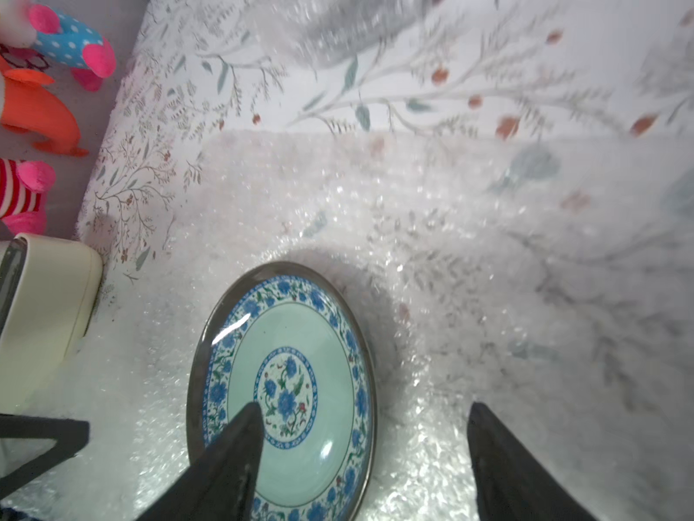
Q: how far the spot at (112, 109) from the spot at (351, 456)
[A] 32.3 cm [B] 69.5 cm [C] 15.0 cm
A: B
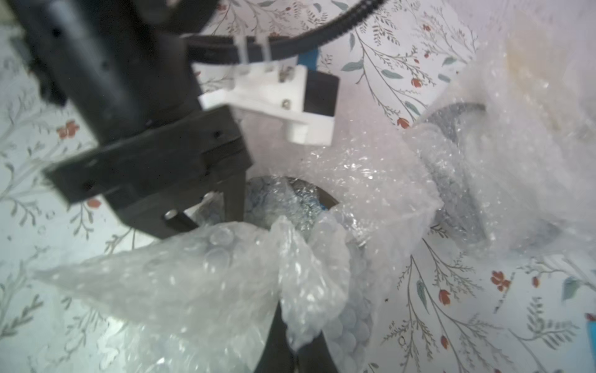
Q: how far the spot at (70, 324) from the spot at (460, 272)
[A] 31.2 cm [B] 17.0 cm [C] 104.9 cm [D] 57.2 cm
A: A
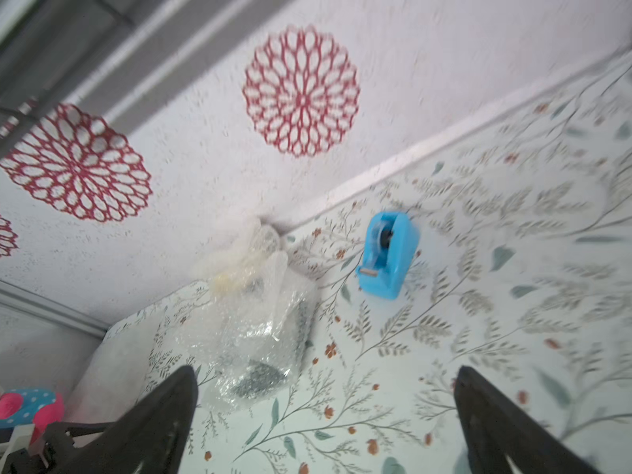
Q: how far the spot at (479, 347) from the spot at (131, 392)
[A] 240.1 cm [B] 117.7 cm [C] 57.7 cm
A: C
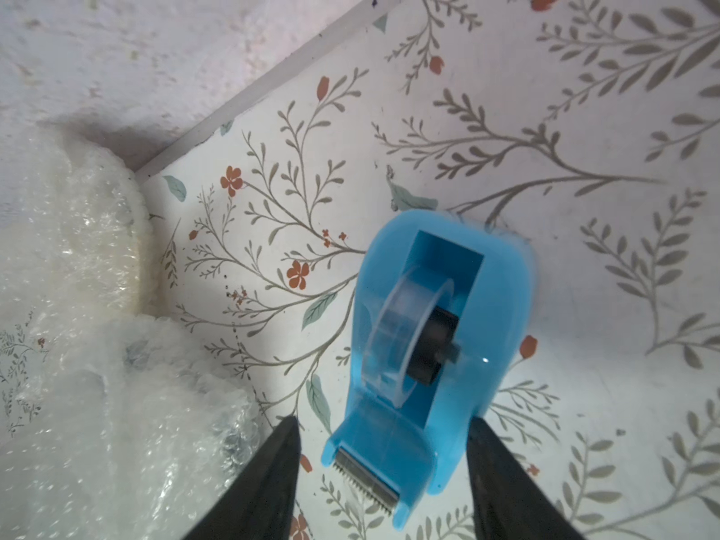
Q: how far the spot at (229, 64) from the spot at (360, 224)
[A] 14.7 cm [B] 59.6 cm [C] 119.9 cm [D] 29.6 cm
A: A
